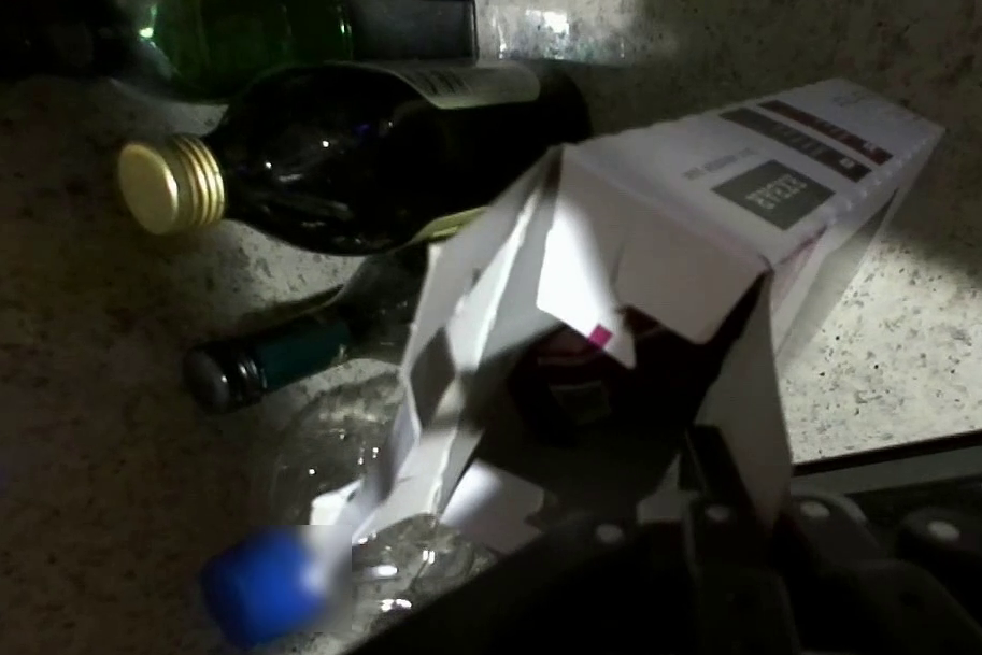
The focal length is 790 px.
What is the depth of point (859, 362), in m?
0.420
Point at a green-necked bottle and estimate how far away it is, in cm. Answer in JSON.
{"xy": [186, 50], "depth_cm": 34.1}
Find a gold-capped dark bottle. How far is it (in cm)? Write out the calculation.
Pixel: (358, 154)
Opposite edges: (352, 63), (355, 254)
Size in the image = √((355 - 352)² + (254 - 63)²) = 191 px
Physical size ≈ 8.0 cm
Distance from the camera = focal length × physical size / size in the image = 790 × 8.0 / 191 = 33.1 cm
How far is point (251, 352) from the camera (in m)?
0.330
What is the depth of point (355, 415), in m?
0.418
